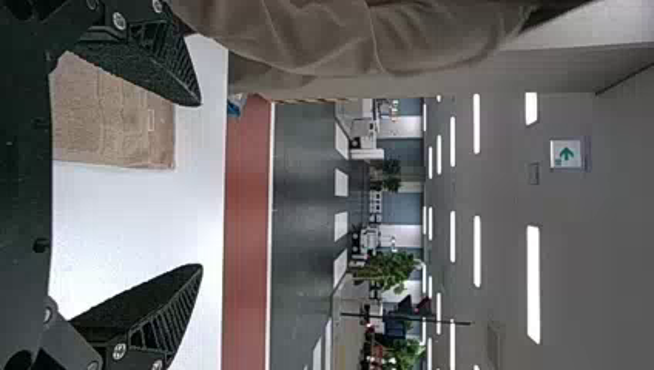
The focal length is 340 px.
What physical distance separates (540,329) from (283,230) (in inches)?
115.06

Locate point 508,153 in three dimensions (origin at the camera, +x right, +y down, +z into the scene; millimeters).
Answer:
(2429, -417, 4595)

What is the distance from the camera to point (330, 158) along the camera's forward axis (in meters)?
6.460

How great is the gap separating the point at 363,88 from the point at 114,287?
247.7 cm

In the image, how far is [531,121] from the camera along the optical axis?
376.1 cm

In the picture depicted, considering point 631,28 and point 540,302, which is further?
point 540,302

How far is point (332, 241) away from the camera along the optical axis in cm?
658.8

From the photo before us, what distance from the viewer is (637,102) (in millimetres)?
2180

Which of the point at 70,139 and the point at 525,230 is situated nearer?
the point at 70,139

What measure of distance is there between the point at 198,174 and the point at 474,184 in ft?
21.843

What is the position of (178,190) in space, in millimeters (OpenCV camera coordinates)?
(-217, 10, 472)

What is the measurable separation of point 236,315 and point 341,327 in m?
5.384

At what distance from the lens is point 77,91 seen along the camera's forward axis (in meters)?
0.310

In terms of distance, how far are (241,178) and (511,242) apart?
370.2 cm

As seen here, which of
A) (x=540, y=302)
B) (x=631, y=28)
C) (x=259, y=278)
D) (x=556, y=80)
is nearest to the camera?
(x=631, y=28)

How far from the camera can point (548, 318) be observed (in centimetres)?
334.3

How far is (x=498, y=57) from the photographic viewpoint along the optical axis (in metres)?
2.043

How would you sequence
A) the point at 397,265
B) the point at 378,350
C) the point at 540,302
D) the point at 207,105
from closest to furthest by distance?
the point at 207,105
the point at 540,302
the point at 397,265
the point at 378,350

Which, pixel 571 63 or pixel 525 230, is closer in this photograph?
pixel 571 63

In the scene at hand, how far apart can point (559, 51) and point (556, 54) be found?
0.044m

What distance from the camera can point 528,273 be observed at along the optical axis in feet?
12.420

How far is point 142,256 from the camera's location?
0.404 m

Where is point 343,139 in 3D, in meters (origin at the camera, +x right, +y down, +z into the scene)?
(0.266, -1.047, 7.971)
